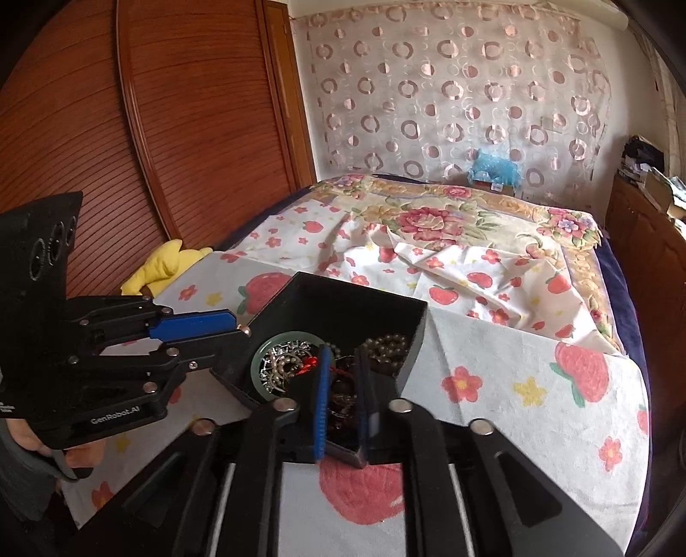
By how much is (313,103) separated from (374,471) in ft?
7.764

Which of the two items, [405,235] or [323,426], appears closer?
[323,426]

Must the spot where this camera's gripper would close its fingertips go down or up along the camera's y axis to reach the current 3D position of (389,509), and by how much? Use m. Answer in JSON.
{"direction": "down", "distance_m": 0.115}

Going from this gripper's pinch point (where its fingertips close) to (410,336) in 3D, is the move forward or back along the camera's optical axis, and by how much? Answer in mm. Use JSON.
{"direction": "forward", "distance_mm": 86}

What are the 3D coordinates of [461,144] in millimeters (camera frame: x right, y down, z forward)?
(853, -1028, 1537)

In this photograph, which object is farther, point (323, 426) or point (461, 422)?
point (461, 422)

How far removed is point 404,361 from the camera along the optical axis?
0.164 metres

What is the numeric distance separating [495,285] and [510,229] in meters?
0.379

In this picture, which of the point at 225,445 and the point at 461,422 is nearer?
the point at 225,445

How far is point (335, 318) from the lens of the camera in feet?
0.824

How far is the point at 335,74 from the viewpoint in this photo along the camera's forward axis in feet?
5.097

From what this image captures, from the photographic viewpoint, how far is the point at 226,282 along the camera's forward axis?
362mm

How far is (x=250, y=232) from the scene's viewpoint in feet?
2.877

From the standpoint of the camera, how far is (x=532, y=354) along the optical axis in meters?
0.199

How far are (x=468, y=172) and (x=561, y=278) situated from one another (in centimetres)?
145.2

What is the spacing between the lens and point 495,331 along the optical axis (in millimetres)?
230

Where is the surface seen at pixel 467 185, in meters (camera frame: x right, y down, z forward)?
(0.924, -0.766, 1.689)

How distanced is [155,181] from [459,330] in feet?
3.072

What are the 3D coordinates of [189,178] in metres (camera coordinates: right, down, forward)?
(-0.556, -0.404, 0.787)

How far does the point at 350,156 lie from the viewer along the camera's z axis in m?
2.007

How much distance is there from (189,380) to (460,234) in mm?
928

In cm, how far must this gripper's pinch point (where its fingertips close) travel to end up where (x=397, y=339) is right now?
10.5

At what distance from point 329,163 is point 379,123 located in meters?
0.607

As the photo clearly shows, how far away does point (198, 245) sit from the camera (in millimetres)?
898

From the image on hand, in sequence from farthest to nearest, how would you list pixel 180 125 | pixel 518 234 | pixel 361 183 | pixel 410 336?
pixel 361 183, pixel 518 234, pixel 180 125, pixel 410 336

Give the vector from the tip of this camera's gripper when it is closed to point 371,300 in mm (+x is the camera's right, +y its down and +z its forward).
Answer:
(24, -27, 91)

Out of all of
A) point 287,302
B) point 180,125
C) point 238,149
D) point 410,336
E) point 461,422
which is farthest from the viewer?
point 238,149
